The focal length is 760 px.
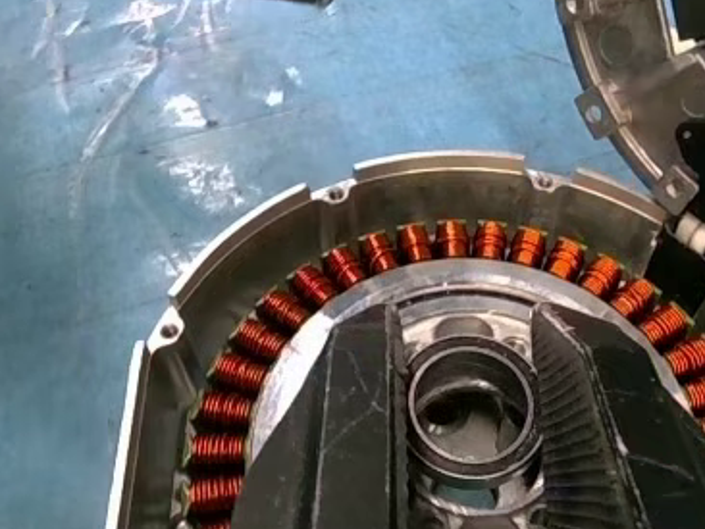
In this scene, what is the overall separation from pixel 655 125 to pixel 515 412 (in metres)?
0.050

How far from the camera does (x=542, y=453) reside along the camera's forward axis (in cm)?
9.1

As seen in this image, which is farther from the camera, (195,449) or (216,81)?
(216,81)

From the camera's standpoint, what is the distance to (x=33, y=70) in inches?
8.33

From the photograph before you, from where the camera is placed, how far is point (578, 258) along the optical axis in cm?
12.1

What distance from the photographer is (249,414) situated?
0.357 feet

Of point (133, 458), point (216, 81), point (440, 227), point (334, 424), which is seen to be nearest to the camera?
point (334, 424)

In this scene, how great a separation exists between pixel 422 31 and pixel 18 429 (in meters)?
0.146

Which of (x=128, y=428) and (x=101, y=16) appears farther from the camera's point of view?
(x=101, y=16)

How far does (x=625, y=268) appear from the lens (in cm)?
12.4

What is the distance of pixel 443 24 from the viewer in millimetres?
218

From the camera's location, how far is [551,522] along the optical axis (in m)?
0.084

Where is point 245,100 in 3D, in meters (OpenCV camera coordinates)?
(-0.028, -0.043, 0.198)

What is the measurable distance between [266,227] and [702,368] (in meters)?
0.069

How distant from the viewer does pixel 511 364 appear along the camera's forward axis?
9.8cm

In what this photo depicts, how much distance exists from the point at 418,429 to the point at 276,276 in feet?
0.139

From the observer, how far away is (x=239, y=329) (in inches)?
4.58

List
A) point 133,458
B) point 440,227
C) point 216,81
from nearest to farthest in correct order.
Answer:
point 133,458 → point 440,227 → point 216,81

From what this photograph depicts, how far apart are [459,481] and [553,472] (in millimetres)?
12

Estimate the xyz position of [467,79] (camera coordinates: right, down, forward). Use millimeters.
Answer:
(31, -49, 199)

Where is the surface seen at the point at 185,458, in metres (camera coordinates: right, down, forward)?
(-0.023, 0.027, 0.107)

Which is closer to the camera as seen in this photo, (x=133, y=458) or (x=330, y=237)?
(x=133, y=458)

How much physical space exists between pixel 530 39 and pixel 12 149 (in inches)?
5.55
